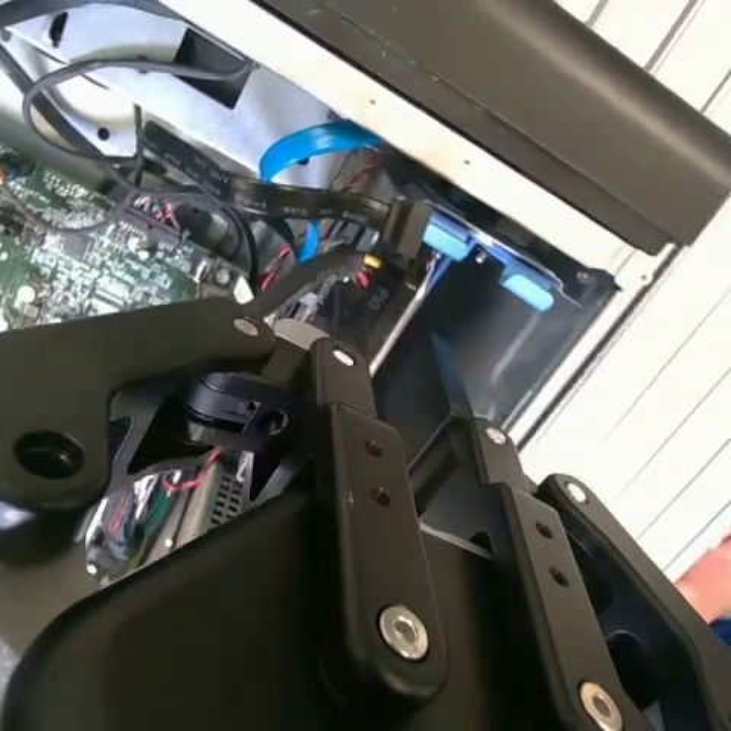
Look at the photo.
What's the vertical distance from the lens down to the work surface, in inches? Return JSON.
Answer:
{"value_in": 12.8}
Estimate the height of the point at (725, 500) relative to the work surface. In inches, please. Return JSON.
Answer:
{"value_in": 0.0}
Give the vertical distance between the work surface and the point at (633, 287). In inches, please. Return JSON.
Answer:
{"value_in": 6.5}
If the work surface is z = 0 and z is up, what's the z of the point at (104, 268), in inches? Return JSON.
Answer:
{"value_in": 0.7}
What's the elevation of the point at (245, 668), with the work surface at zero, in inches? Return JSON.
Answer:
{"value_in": 11.2}
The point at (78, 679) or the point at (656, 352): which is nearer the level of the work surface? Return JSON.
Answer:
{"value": "point at (656, 352)"}
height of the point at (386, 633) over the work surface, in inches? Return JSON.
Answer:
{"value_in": 11.1}
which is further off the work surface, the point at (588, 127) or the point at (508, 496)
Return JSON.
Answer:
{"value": "point at (508, 496)"}
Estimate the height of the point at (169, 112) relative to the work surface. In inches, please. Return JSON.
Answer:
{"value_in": 3.7}
